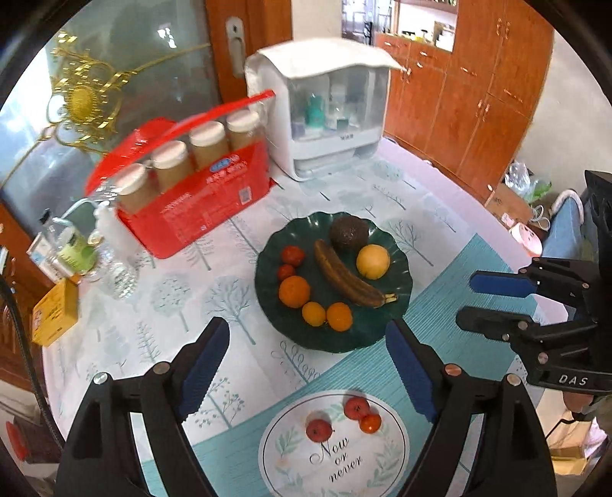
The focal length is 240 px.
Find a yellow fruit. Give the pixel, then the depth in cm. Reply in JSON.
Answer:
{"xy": [373, 262], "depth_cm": 33.4}

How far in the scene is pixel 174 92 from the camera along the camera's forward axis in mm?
352

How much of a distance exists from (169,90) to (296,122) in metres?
0.298

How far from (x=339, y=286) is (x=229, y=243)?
0.716ft

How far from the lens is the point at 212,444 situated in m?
0.231

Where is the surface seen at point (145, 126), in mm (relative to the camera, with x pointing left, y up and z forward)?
(227, 189, 240)

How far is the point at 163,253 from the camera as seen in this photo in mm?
383

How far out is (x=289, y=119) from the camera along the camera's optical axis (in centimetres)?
36.1

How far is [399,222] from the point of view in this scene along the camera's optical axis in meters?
0.434

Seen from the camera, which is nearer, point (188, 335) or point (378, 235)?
point (188, 335)

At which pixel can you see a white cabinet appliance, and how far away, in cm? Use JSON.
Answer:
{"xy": [329, 111], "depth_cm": 39.7}

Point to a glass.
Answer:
(119, 275)

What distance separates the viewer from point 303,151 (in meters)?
0.417

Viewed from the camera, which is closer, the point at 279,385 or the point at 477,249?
the point at 279,385

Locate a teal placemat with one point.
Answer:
[459, 306]

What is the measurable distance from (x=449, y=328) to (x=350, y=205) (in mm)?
299

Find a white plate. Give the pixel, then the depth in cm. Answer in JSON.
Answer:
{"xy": [291, 459], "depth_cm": 22.5}

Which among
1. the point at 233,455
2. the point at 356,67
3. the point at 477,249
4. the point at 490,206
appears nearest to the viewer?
the point at 233,455

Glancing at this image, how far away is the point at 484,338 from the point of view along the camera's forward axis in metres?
0.298

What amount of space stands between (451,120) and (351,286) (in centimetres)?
180.6

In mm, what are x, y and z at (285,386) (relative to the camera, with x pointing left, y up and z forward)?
(26, -172, 284)

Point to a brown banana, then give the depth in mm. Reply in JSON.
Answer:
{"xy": [346, 281], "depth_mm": 324}

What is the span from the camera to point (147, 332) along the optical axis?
320mm
